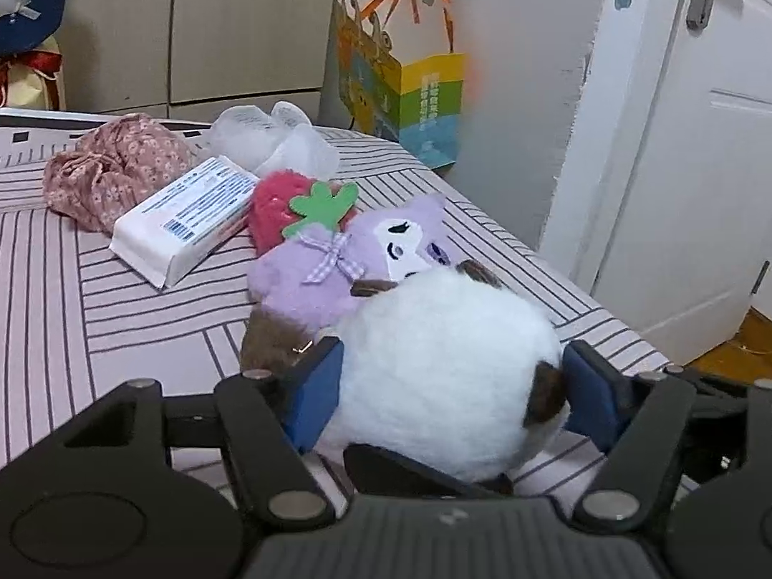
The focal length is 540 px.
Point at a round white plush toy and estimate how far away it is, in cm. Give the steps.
Position in the image: (450, 370)
Endpoints: (345, 355), (562, 386)
Span in the image = sqrt((562 - 345)^2 + (386 - 355)^2) = 219 px
Physical span: about 6.3 cm
Depth = focal length * physical span / span in the image = 540 * 6.3 / 219 = 15.5 cm
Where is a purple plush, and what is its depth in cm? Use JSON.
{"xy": [303, 279], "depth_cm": 22.0}
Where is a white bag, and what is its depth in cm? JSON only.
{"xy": [251, 137], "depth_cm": 31.3}
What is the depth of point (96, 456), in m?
0.060
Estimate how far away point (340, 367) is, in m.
0.147
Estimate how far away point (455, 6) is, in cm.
76.6
